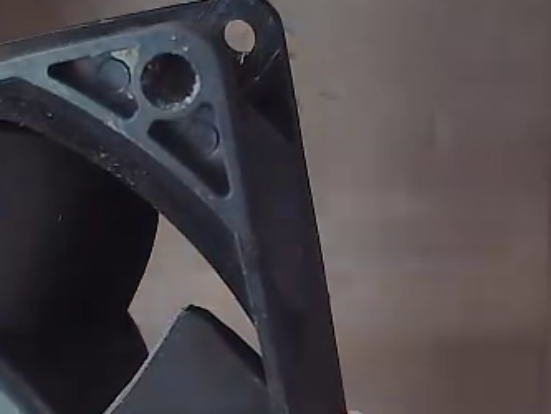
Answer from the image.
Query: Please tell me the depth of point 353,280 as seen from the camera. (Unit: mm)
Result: Maybe 196 mm.
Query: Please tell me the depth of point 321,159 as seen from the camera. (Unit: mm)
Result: Maybe 191 mm.
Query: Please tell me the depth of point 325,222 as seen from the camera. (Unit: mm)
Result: Maybe 195 mm.
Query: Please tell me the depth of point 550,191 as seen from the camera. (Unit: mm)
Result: Maybe 181 mm.
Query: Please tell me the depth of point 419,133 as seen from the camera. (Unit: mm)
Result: Maybe 185 mm.
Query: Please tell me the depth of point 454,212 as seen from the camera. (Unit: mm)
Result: Maybe 187 mm.
